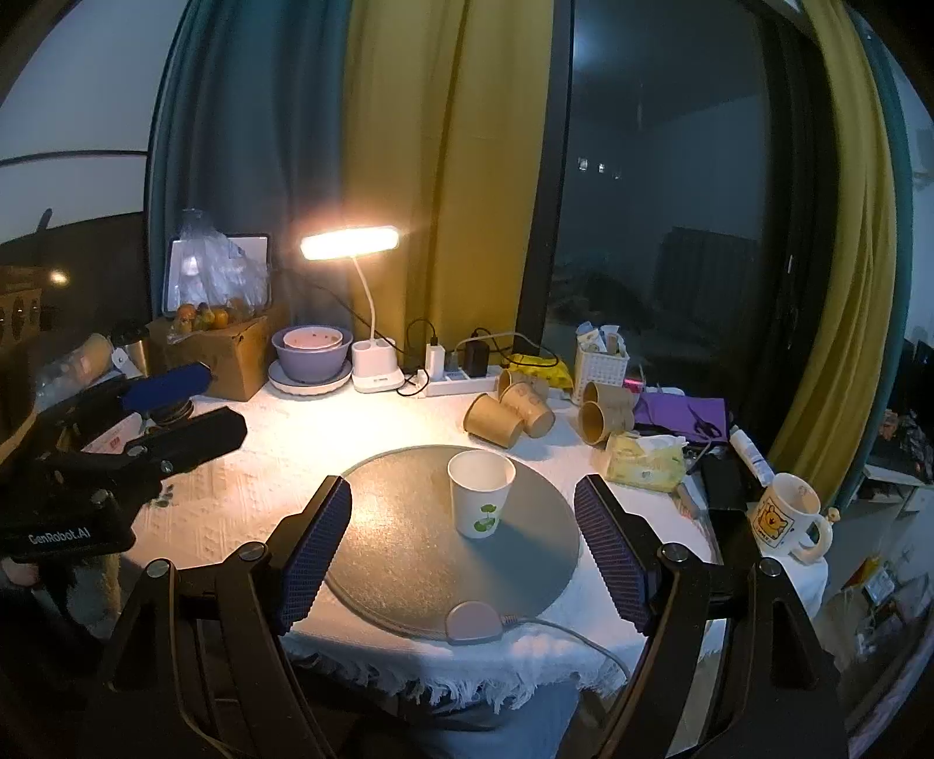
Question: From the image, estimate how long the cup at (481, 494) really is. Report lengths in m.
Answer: About 0.100 m

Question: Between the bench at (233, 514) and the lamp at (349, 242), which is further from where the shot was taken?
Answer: The lamp

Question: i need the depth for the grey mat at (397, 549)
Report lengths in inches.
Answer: About 14.1 in

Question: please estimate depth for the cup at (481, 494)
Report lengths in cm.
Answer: About 34.3 cm

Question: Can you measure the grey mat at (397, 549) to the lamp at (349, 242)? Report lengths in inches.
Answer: About 17.1 in

